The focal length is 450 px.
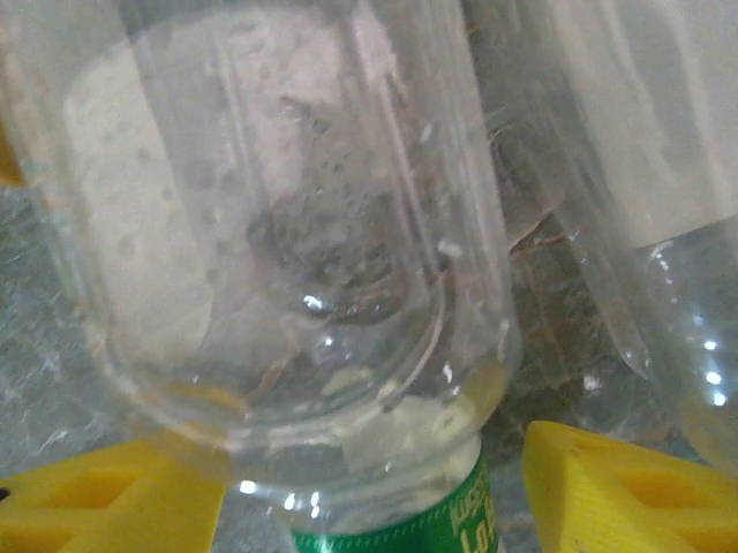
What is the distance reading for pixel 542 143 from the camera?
0.10 metres

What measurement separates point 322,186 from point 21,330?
0.10 metres

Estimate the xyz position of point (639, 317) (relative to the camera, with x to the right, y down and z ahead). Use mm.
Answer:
(59, 10, 99)

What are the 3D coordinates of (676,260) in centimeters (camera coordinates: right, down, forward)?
(6.5, -0.3, 9.6)

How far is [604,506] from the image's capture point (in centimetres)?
6.3

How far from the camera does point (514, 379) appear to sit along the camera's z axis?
105 millimetres

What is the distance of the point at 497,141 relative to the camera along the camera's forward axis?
0.317 feet

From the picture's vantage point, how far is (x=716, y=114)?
0.296 feet

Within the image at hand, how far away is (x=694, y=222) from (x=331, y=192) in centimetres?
7.6

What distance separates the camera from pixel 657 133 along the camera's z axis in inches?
3.63

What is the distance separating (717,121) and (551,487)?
0.261ft

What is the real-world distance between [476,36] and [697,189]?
2.21 inches

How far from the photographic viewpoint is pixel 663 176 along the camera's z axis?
0.09 meters

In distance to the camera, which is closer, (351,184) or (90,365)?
(351,184)

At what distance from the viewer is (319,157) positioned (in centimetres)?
8.7

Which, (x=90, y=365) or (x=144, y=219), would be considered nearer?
(x=144, y=219)

